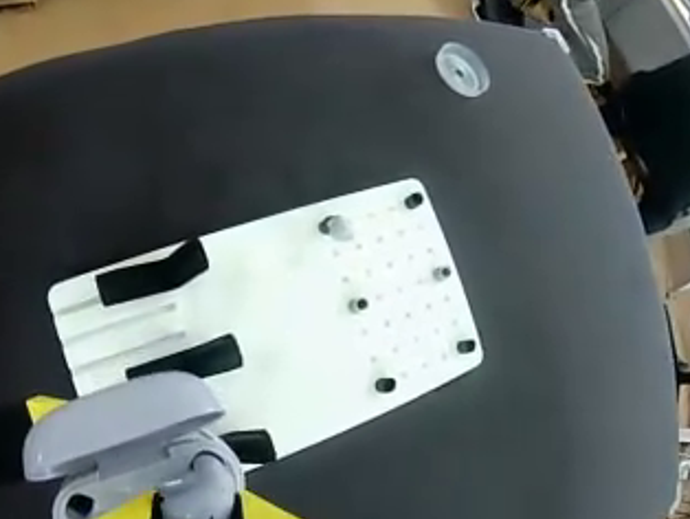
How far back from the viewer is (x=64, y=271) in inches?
10.56

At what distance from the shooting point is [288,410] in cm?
29.8

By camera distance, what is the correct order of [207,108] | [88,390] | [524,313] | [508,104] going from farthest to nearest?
1. [508,104]
2. [524,313]
3. [207,108]
4. [88,390]

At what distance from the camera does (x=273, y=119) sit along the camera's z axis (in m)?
0.356

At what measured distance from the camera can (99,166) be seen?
0.295m

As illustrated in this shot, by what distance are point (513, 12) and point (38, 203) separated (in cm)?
187.8

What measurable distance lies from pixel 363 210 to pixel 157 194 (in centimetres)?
15.3

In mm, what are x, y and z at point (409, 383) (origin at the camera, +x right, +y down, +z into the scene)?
(51, 90, 338)

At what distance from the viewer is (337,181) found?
14.27 inches

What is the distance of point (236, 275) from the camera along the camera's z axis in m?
0.305

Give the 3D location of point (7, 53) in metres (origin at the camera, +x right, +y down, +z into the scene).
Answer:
(-0.873, -0.634, 0.963)

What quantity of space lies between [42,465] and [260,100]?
0.331 m

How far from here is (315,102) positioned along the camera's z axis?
0.375 meters

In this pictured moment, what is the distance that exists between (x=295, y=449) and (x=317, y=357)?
6.5 centimetres

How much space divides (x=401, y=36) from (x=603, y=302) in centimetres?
34.7

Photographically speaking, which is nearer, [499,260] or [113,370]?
[113,370]

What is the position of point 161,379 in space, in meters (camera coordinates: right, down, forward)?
(-0.039, 0.026, 0.092)

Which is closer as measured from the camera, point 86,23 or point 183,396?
point 183,396

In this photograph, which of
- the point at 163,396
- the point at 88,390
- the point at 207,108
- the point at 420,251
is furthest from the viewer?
the point at 420,251

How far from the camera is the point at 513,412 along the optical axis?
382mm

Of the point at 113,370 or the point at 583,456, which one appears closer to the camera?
the point at 113,370

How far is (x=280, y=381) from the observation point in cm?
30.0

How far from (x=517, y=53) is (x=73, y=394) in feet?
1.935
